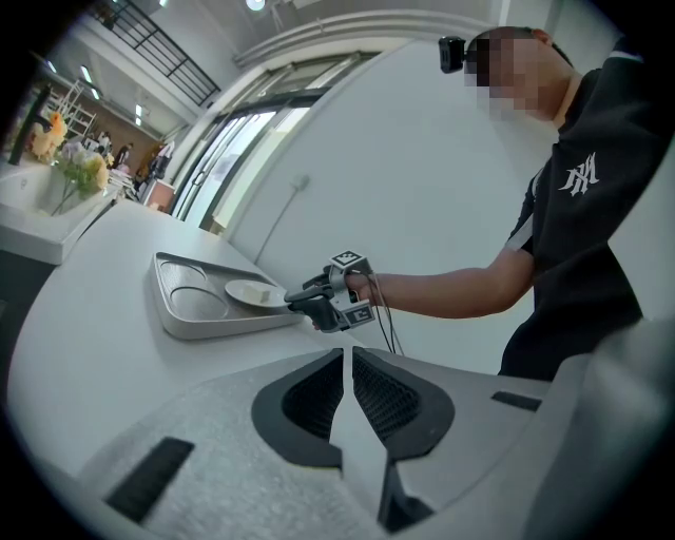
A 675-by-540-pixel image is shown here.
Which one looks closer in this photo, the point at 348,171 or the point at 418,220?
the point at 418,220

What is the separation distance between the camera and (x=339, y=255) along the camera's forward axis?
0.369 m

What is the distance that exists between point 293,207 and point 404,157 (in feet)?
2.147

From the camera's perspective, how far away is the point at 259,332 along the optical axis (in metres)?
0.252

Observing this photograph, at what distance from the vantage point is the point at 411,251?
644 millimetres

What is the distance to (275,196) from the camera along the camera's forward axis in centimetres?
86.4

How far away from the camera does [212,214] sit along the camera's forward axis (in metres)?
1.478

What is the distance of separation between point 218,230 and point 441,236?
76.64 inches

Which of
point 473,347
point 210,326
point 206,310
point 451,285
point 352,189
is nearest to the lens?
point 210,326

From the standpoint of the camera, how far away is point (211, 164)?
165.2 centimetres

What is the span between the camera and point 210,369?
13.0cm

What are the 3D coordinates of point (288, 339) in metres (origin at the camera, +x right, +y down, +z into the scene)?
(-0.103, 0.137, 0.284)

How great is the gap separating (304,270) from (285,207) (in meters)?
0.390

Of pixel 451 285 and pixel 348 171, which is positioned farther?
pixel 348 171

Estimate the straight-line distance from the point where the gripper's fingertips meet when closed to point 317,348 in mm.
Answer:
236

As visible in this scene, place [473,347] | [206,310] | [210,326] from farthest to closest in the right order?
[473,347] > [206,310] > [210,326]

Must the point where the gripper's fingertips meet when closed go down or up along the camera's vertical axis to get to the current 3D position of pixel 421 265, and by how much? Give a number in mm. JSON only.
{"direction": "up", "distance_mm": 67}

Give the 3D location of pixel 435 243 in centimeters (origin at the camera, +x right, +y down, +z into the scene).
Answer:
(40.1, -11.0, 62.4)

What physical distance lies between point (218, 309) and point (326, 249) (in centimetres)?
55.4

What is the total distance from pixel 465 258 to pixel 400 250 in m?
0.292

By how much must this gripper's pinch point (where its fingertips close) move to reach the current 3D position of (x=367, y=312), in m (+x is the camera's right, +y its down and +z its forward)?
(0.038, 0.026, 0.169)

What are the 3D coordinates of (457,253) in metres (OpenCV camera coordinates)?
(0.494, -0.064, 0.594)

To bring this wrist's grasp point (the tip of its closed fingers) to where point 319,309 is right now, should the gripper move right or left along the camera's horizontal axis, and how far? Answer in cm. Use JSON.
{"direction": "left", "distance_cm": 5.5}

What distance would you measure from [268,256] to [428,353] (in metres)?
0.889

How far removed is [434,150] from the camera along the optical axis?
0.676 m

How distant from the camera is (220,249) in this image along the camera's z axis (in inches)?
23.91

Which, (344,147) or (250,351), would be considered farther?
(344,147)
